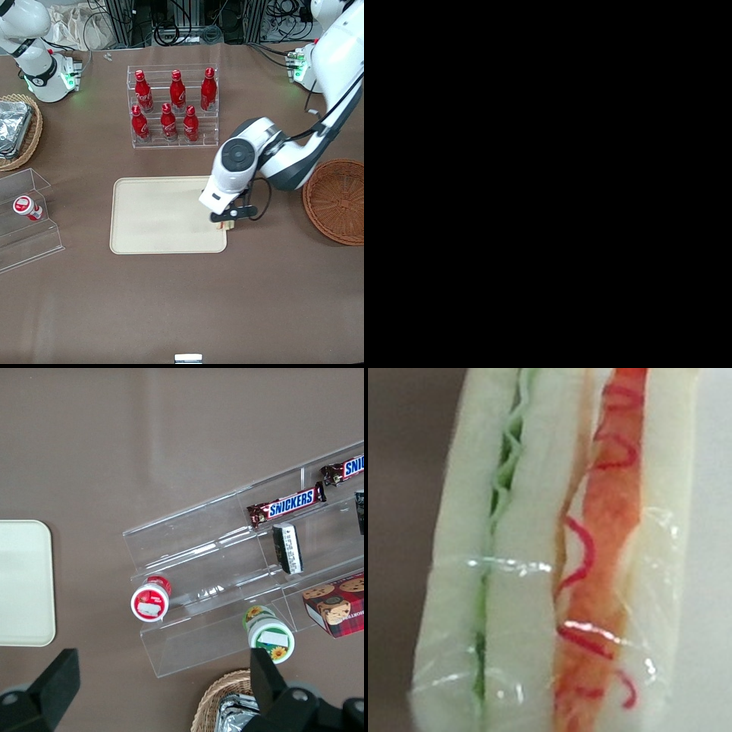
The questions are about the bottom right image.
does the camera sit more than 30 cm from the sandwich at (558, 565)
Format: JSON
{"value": false}
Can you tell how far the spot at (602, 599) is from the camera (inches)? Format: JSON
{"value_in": 5.1}
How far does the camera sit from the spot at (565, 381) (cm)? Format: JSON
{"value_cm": 14.6}
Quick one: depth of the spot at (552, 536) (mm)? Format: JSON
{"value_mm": 132}
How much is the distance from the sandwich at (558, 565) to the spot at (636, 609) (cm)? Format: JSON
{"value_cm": 1.7}
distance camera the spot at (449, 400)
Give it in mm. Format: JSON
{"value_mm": 248}
